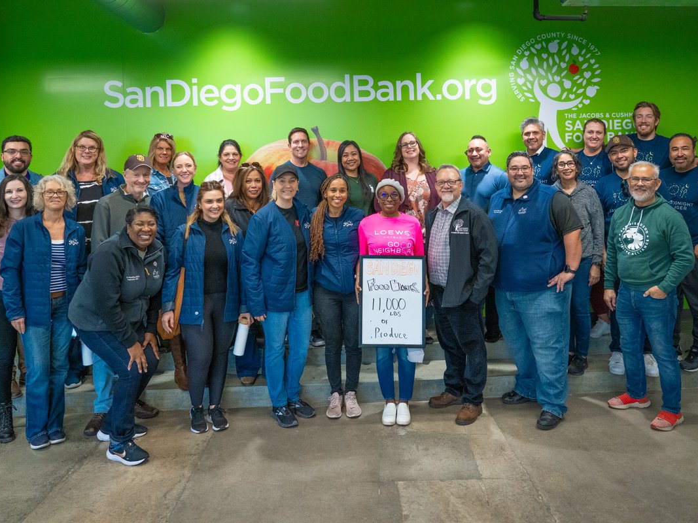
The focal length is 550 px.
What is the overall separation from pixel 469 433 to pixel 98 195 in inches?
128

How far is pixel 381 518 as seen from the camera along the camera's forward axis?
109 inches

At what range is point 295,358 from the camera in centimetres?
395

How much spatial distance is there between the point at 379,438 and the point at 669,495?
5.43ft

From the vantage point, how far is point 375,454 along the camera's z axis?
3.44 m

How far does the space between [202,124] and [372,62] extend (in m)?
1.87

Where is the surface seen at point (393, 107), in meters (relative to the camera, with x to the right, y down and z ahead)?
(0.46, -1.60, 5.72)

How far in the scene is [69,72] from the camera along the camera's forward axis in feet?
17.9

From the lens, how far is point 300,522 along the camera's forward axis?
2.75m

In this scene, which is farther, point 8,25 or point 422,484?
point 8,25

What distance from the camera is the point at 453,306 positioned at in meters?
3.75

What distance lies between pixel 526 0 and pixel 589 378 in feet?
12.7

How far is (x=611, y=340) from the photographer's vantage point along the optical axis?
4847 mm

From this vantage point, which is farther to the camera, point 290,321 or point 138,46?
point 138,46

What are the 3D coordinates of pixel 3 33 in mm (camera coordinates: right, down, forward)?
(-3410, -2257, 5340)

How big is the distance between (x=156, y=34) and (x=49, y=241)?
2994 mm

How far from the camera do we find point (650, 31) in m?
5.77

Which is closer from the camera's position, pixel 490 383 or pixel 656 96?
pixel 490 383

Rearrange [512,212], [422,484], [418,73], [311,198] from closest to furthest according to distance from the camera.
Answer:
[422,484], [512,212], [311,198], [418,73]

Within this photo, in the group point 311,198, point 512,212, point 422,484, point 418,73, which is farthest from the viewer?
point 418,73

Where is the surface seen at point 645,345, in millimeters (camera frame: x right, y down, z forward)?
(2477, 703, 4656)

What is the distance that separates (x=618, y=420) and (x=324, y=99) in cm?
395

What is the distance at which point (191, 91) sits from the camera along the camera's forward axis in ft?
18.3
